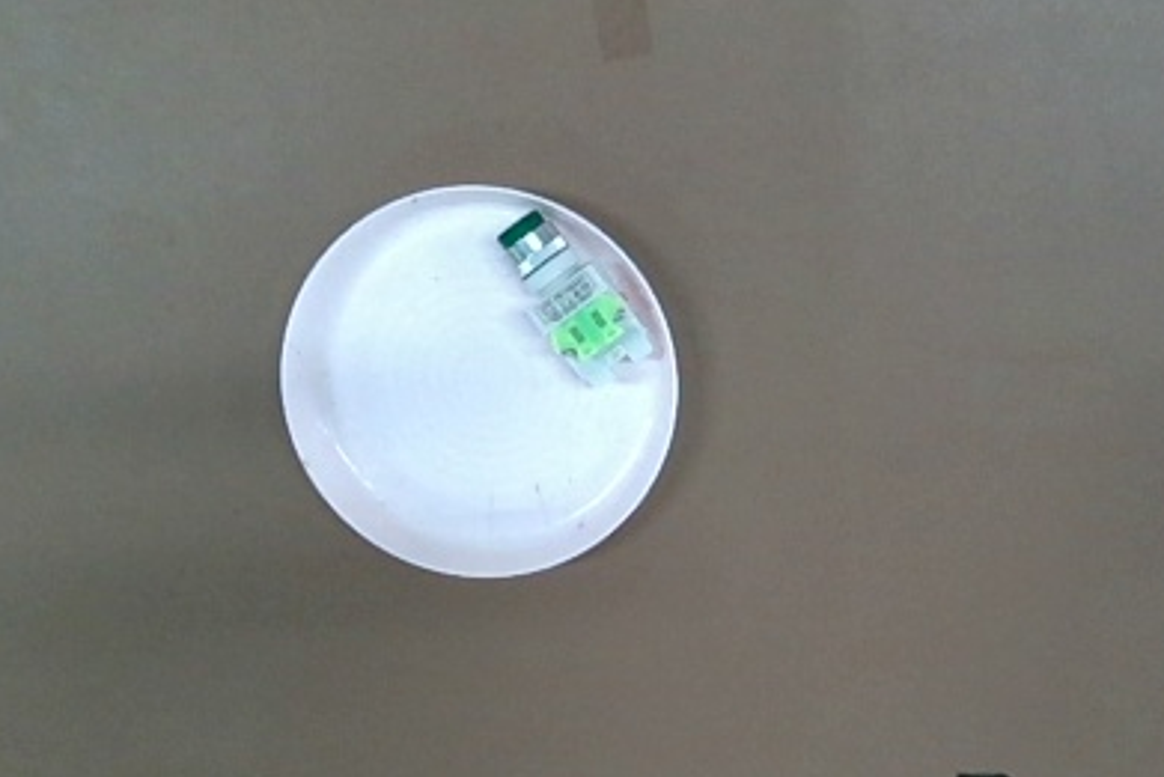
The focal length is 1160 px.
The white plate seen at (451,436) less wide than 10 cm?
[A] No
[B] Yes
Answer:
[A] No
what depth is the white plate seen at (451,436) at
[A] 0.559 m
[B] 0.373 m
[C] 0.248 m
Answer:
[A] 0.559 m
